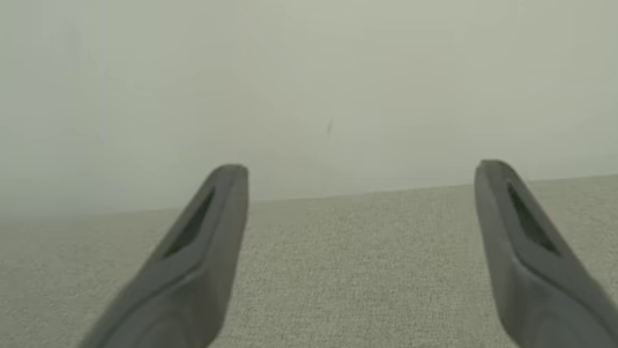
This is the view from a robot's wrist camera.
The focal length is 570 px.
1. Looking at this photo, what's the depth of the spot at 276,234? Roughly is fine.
In this image, the depth of the spot at 276,234 is roughly 428 mm.
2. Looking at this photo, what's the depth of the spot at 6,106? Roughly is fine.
In this image, the depth of the spot at 6,106 is roughly 707 mm.
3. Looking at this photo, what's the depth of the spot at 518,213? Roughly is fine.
In this image, the depth of the spot at 518,213 is roughly 93 mm.
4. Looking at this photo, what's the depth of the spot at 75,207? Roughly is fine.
In this image, the depth of the spot at 75,207 is roughly 744 mm.
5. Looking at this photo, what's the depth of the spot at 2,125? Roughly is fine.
In this image, the depth of the spot at 2,125 is roughly 718 mm.
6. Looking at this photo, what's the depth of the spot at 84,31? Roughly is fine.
In this image, the depth of the spot at 84,31 is roughly 649 mm.
